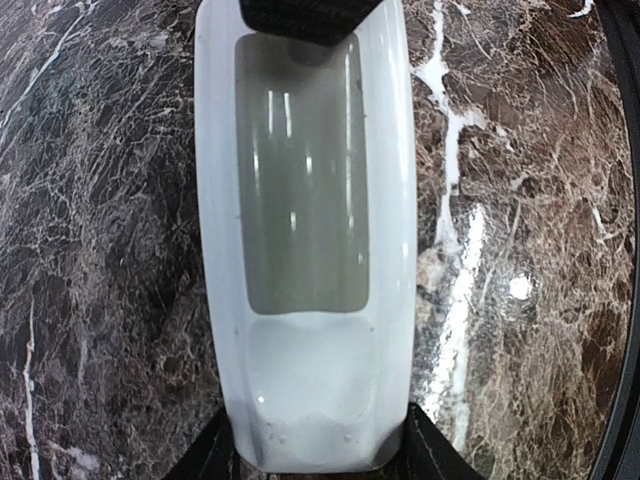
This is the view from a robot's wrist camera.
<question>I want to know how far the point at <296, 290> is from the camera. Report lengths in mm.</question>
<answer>That's 74 millimetres.</answer>
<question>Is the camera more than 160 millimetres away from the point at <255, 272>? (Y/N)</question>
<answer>N.</answer>
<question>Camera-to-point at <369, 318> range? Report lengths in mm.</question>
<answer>It's about 74 millimetres away.</answer>
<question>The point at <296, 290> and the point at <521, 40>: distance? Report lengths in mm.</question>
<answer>They're about 170 millimetres apart.</answer>
